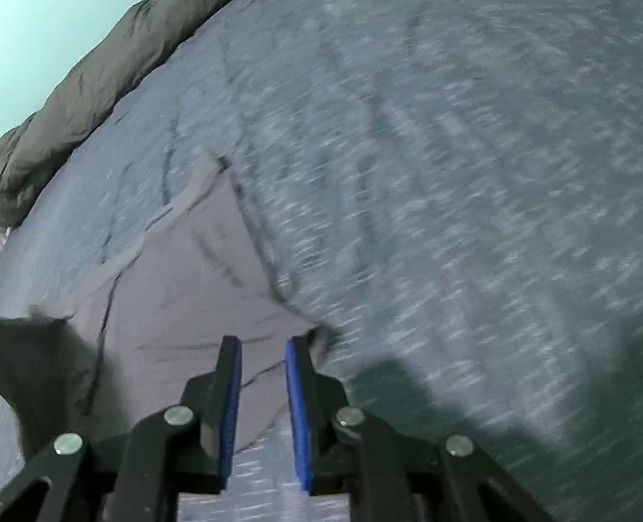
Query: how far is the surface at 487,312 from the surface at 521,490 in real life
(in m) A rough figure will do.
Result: 0.09 m
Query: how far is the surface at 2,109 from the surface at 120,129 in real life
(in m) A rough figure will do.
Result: 0.85 m
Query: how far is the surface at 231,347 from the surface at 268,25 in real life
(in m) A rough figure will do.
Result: 0.52 m
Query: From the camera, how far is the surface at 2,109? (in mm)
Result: 859 mm
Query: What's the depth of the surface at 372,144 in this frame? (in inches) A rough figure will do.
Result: 9 in
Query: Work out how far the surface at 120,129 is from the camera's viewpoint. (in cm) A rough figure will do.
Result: 63 cm
